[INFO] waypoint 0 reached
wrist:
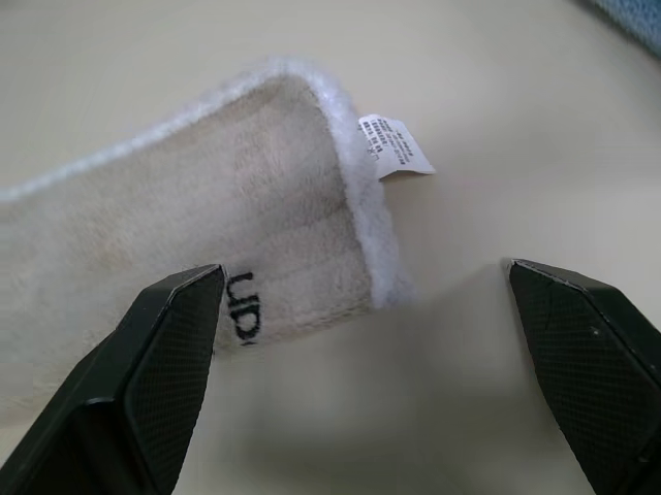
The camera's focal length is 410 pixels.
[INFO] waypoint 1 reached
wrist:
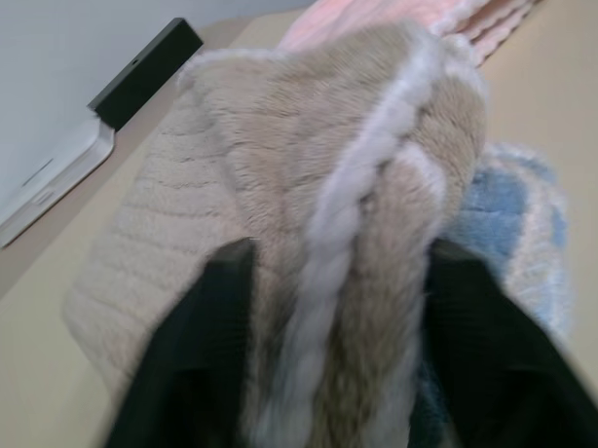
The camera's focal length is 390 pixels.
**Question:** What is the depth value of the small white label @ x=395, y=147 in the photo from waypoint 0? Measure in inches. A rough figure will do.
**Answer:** 5

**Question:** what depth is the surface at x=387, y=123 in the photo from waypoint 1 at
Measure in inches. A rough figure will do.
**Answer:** 3

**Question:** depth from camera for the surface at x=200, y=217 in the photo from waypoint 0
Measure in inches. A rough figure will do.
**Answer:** 5

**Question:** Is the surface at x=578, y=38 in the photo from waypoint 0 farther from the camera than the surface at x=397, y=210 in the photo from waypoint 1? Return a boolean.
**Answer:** True

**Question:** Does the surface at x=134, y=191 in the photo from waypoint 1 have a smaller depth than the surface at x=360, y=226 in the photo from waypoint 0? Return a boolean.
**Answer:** False

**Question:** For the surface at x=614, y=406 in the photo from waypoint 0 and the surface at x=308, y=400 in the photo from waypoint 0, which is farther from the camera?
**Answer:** surface at x=308, y=400 in the photo from waypoint 0

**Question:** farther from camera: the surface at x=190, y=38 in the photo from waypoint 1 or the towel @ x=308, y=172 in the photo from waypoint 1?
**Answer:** surface at x=190, y=38 in the photo from waypoint 1

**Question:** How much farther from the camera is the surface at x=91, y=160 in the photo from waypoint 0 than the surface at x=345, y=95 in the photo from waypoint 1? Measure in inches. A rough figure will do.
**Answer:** 2

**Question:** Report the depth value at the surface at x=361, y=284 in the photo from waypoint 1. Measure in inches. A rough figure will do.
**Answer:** 3

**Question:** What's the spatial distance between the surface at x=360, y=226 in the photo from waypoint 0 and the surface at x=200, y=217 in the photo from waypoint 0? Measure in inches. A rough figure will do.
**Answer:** 2

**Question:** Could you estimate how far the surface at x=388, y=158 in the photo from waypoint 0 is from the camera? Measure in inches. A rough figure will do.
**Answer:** 5

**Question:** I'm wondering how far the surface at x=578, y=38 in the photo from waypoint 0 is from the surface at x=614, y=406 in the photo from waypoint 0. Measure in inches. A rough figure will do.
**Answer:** 4

